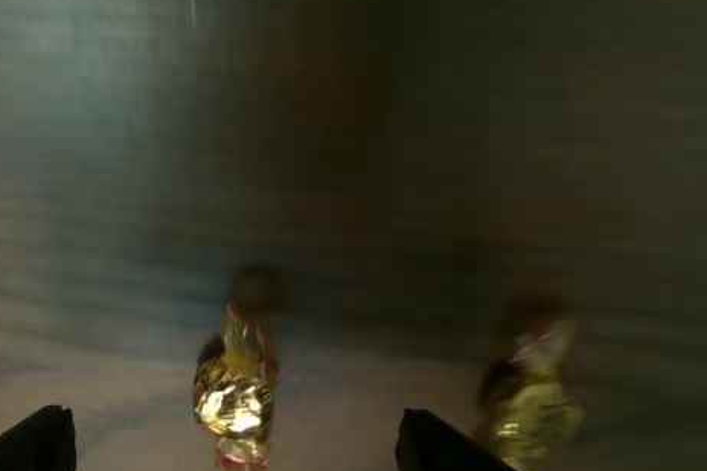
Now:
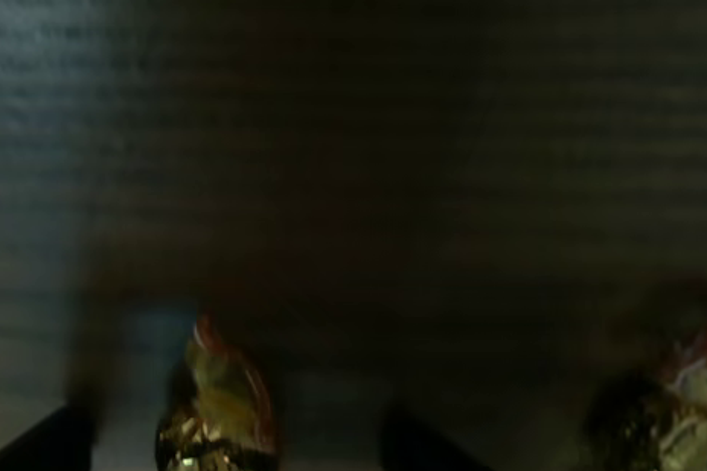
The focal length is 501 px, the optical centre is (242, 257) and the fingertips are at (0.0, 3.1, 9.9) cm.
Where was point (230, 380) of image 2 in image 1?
[246, 340]
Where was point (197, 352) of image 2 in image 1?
[227, 322]
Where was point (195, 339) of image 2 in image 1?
[228, 312]
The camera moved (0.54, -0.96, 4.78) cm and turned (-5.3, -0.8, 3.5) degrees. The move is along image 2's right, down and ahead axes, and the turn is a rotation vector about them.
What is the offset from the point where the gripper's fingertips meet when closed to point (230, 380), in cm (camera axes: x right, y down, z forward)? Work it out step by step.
In image 1: (246, 340)
Lens distortion: small
Corrected for the turn = (246, 340) rotated by (5.3, 0.8, -3.5) degrees = (257, 292)
Parallax in y = 292 - 380 = -88 px
Pixels from centre = 292 - 257 = 35 px
Depth = (focal length * move down - pixels from centre * move ahead) / parallax = (501 * (-0.96) - 35 * 4.78) / (-88) = (-480.96 - 167.3) / (-88) = -648.26 / (-88) = 7.4 cm
Right of the camera = (x - centre x) * depth / focal length = (230 - 242) * 7.4 / 501 = -0.2 cm
Down from the camera = (y - centre y) * depth / focal length = (380 - 257) * 7.4 / 501 = 1.8 cm
Offset = (right, down, depth) - fingertips = (-0.2, 1.8, 7.4) - (0.0, 3.1, 9.9) = (-0.2, -1.3, -2.5) cm
Is that point where the fingertips would close? no
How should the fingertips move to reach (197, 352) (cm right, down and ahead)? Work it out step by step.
In image 1: (227, 322)
Lens distortion: small
Corrected for the turn = (227, 322) rotated by (5.3, 0.8, -3.5) degrees = (237, 276)
Parallax in y = 276 - 352 = -76 px
Pixels from centre = 276 - 257 = 19 px
Depth = (focal length * move down - pixels from centre * move ahead) / parallax = (501 * (-0.96) - 19 * 4.78) / (-76) = (-480.96 - 90.82) / (-76) = -571.78 / (-76) = 7.5 cm
Right of the camera = (x - centre x) * depth / focal length = (197 - 242) * 7.5 / 501 = -0.7 cm
Down from the camera = (y - centre y) * depth / focal length = (352 - 257) * 7.5 / 501 = 1.4 cm
Offset = (right, down, depth) - fingertips = (-0.7, 1.4, 7.5) - (0.0, 3.1, 9.9) = (-0.7, -1.7, -2.4) cm
Is that point where the fingertips would close? no
